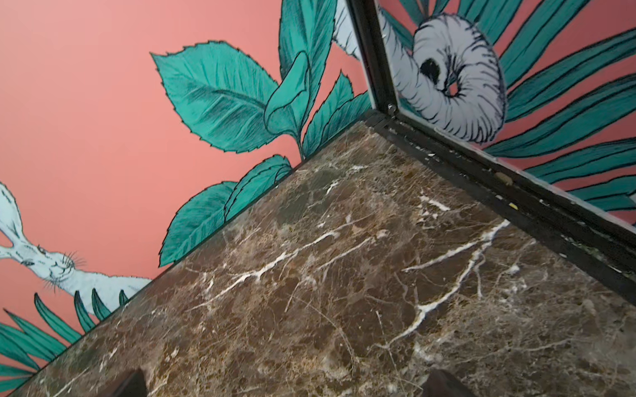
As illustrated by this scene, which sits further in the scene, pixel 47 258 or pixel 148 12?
pixel 47 258

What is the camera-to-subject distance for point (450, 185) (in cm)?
38.2

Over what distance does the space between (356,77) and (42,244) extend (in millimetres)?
625

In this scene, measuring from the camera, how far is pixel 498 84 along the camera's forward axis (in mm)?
364

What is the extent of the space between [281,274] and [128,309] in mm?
345

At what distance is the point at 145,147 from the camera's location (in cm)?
43.9

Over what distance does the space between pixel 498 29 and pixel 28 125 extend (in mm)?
591

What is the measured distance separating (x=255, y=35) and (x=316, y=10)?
10.2 centimetres

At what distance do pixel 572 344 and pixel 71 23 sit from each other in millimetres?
612

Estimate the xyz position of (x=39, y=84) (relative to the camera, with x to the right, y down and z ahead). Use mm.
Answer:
(-373, -144, 345)

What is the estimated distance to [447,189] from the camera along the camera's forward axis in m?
0.379

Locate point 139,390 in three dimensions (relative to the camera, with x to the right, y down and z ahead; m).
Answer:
(-0.057, 0.058, 0.079)

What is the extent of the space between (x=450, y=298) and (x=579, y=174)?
189 millimetres

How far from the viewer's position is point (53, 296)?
47.4 centimetres

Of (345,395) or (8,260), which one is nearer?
(345,395)

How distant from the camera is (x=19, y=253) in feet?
1.366

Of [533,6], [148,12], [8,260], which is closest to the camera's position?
[533,6]

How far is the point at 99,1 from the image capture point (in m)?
0.343

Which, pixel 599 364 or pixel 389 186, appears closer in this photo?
pixel 599 364

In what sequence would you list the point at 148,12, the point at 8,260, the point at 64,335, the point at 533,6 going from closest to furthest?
1. the point at 533,6
2. the point at 148,12
3. the point at 8,260
4. the point at 64,335

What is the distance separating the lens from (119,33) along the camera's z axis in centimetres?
36.5

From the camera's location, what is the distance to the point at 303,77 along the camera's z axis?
1.662ft

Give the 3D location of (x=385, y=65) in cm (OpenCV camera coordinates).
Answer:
(11.2, -21.2, 52.7)
